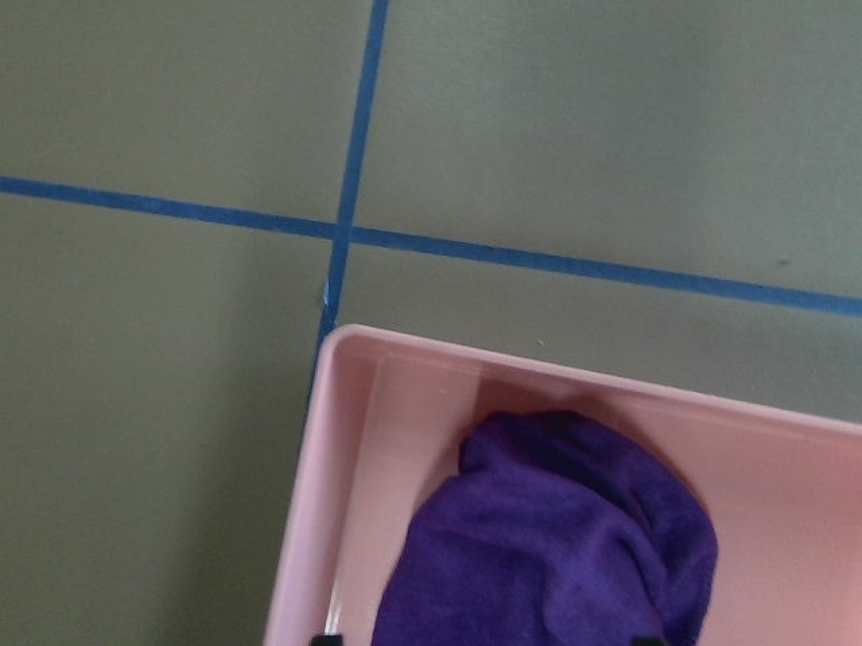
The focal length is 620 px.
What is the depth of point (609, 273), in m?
0.370
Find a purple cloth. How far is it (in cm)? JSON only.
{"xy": [566, 540], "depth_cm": 30.9}
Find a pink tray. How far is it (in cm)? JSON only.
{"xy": [406, 405], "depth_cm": 36.5}
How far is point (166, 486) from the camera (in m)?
0.376
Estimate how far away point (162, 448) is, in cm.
37.7
